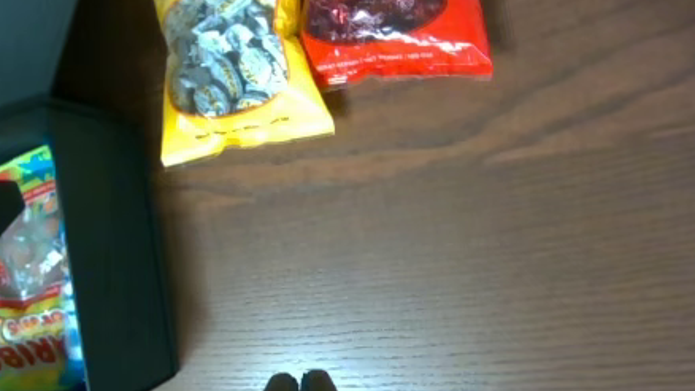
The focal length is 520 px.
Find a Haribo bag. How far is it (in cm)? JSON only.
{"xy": [394, 16], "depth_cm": 26.2}
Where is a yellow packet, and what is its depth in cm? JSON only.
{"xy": [241, 97], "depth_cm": 30.2}
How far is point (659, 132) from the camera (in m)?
0.248
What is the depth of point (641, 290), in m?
0.253
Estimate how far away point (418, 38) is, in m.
0.257
